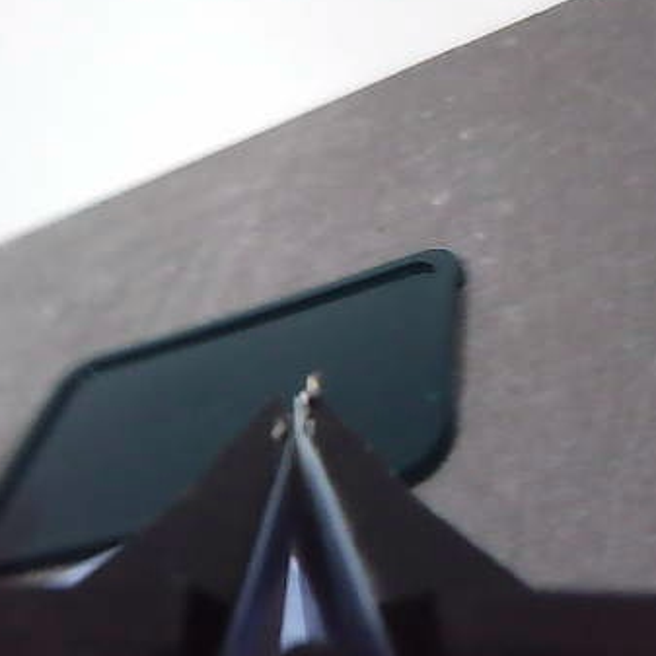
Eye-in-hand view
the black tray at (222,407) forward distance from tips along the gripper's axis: 27.6 centimetres
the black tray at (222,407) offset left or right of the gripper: 3.7 centimetres left
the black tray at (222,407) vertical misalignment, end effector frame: 16.1 centimetres down
